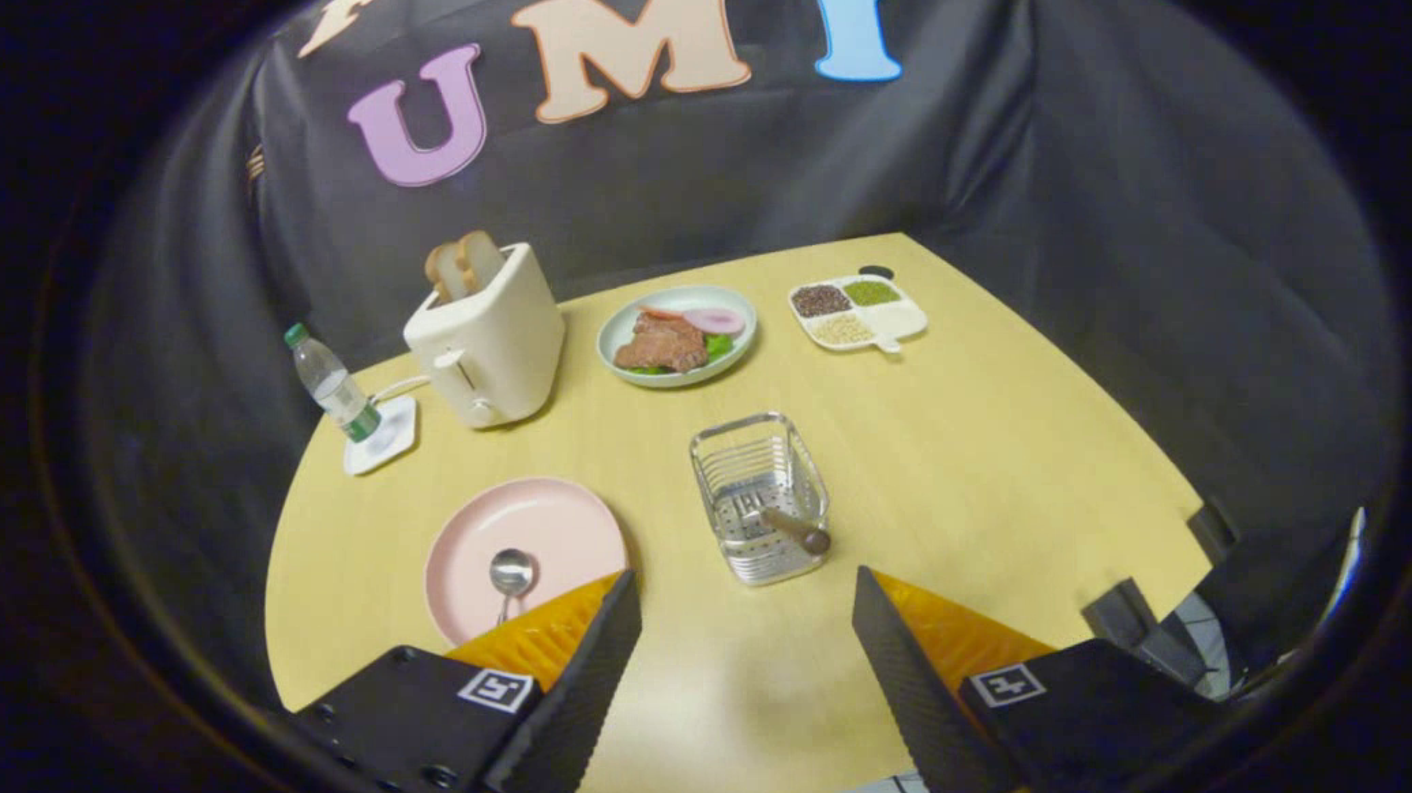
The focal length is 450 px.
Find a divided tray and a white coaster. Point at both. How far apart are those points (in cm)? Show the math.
Divided tray: at (856, 311), depth ≈ 55.6 cm
White coaster: at (382, 436), depth ≈ 47.2 cm
Offset in the image plane ≈ 69.6 cm
Depth offset = 55.6 - 47.2 = 8.4 cm
Straight-line distance = √(offset in the image plane² + depth offset²) = √(69.6² + 8.4²) = 70.1 cm
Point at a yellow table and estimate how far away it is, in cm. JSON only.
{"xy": [992, 469], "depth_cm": 37.4}
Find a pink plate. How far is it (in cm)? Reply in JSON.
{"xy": [526, 537], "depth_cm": 35.6}
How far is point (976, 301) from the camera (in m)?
0.597
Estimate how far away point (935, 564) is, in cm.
31.2
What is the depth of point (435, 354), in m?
0.378
